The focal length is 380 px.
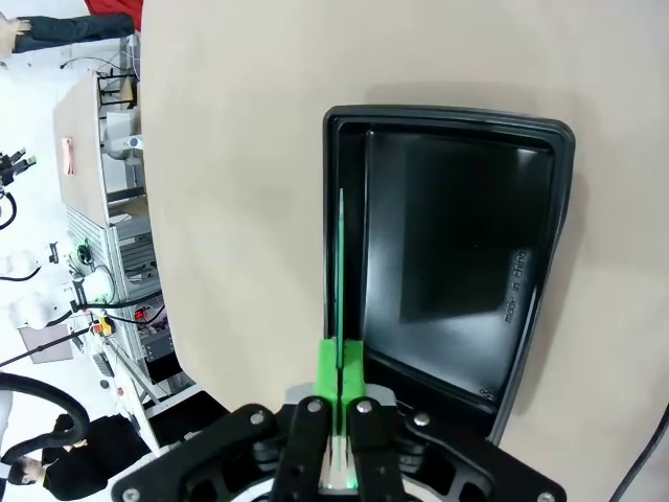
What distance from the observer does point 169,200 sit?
43.4 centimetres

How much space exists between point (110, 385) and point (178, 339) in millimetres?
1821

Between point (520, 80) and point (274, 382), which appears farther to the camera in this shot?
point (274, 382)

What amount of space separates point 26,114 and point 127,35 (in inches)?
37.18

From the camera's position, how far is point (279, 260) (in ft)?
1.05

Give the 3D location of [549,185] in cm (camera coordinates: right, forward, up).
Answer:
(10.6, 16.1, 3.7)

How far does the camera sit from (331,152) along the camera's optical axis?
216 mm

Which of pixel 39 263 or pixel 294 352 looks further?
pixel 39 263

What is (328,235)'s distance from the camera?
232 mm

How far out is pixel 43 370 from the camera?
82.54 inches

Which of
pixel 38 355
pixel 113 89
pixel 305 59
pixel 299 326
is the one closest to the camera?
pixel 305 59

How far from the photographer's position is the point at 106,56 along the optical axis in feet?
7.41

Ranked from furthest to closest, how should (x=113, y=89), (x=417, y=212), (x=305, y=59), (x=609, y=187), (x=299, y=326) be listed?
(x=113, y=89), (x=299, y=326), (x=305, y=59), (x=417, y=212), (x=609, y=187)

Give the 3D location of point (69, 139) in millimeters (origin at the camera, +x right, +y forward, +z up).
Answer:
(-1250, 1380, 573)

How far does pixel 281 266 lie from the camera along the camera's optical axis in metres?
0.32

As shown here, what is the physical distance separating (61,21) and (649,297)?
290.0cm

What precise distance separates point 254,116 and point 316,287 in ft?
0.50

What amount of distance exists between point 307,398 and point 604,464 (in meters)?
0.21

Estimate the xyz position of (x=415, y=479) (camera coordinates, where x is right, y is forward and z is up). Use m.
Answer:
(0.025, 0.098, -0.066)

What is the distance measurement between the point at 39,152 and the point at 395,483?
10.013 ft

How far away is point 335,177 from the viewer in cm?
22.1

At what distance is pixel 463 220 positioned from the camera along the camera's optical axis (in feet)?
0.66

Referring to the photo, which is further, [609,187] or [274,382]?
[274,382]
